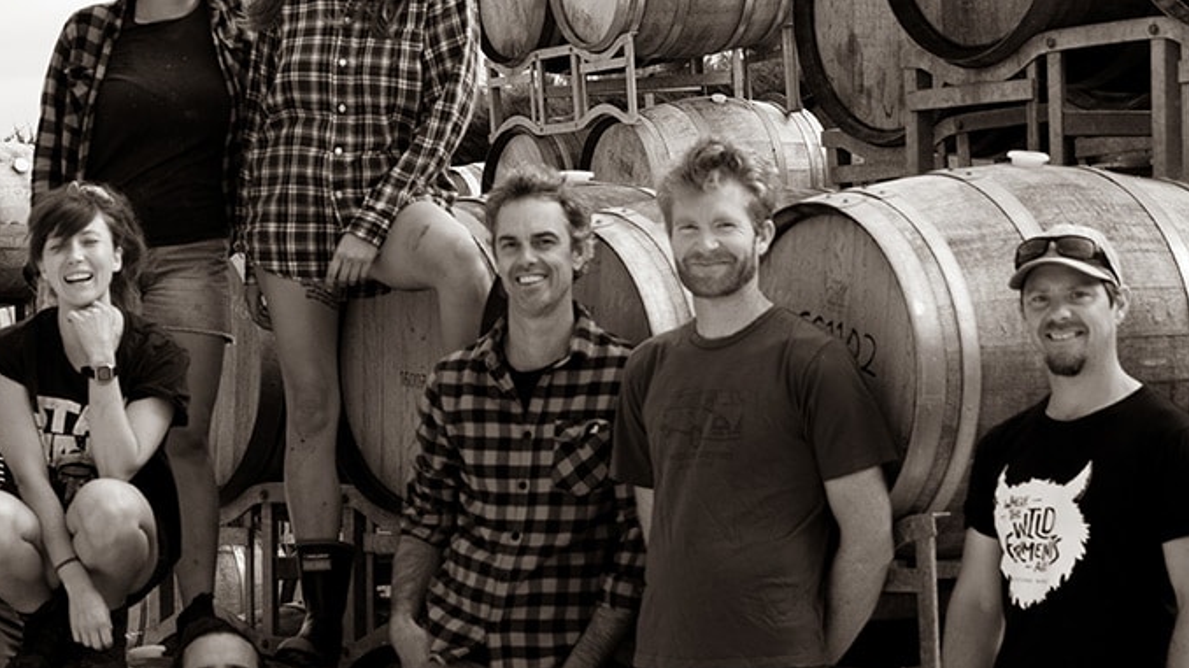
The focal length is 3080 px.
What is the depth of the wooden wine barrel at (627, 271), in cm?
647.1
